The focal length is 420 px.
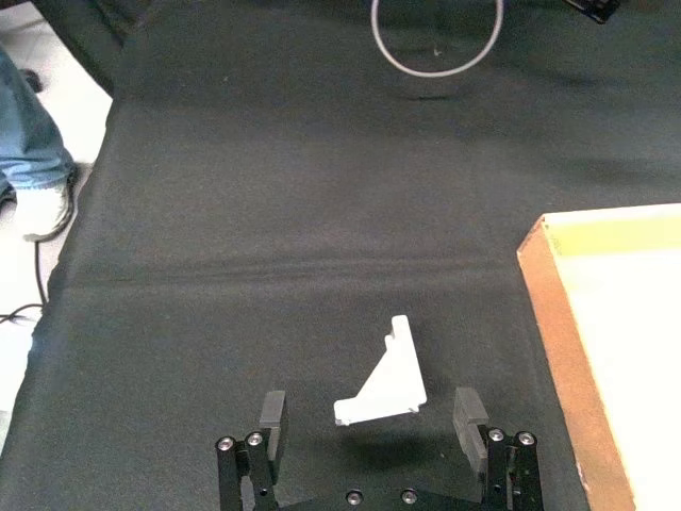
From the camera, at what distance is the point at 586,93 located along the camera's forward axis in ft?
1.010

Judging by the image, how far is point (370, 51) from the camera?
0.327 m

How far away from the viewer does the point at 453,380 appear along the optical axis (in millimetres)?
215

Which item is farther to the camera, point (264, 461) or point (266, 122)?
point (266, 122)

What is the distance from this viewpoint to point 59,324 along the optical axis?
232mm

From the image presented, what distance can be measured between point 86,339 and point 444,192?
8.90 inches

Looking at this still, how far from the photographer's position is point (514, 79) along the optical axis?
31.4 centimetres

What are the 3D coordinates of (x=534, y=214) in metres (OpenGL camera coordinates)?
(0.122, 0.026, -0.260)

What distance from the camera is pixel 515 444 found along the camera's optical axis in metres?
0.129

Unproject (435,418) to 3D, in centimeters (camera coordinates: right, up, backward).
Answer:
(4.7, -8.0, -20.6)

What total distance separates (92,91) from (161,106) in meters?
1.440

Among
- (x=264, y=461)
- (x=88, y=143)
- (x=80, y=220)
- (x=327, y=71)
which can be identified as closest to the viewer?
(x=264, y=461)

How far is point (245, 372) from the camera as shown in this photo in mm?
218

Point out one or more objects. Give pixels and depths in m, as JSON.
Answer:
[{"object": "loose angle iron", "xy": [385, 377], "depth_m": 0.182}]

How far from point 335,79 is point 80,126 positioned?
1.395m

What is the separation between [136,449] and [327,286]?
0.125 m

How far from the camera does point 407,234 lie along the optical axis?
254 mm
